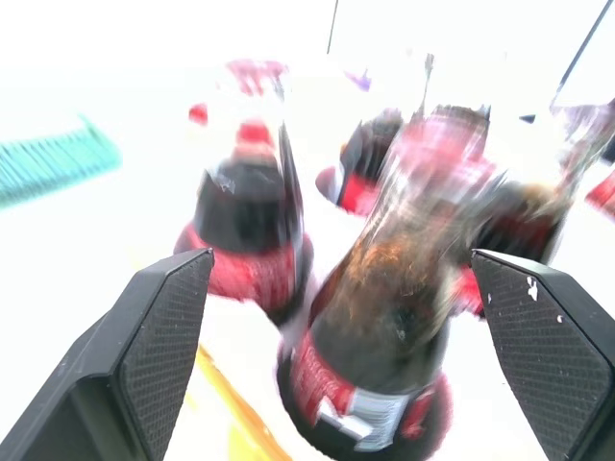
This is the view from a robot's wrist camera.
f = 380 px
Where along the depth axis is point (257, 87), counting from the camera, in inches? 5.6 inches
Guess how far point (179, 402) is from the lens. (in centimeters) 7.7 centimeters
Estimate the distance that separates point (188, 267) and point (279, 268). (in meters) 0.091 meters
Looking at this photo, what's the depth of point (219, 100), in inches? 5.6 inches
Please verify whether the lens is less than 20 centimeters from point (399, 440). yes
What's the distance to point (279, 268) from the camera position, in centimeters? 17.7 centimeters
